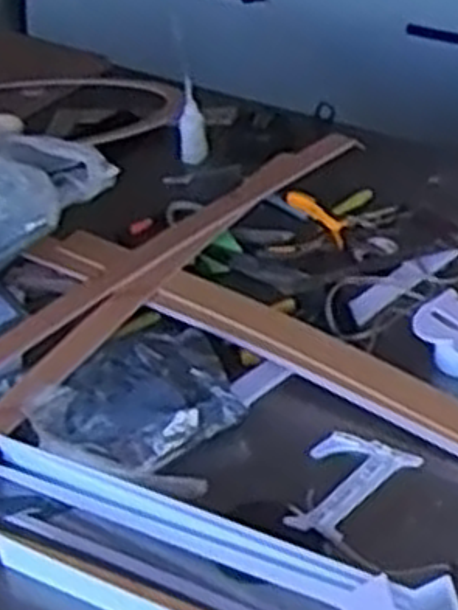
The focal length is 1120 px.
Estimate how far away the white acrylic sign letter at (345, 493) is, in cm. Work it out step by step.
Endpoints: (375, 440), (335, 542)
Actual size ~ 9.9 cm
Apparent size = sqrt((375 - 335)**2 + (542 - 440)**2) = 110 px
Distance from the camera = focal length * actual size / apparent size = 1120 * 9.9 / 110 = 100.8 cm
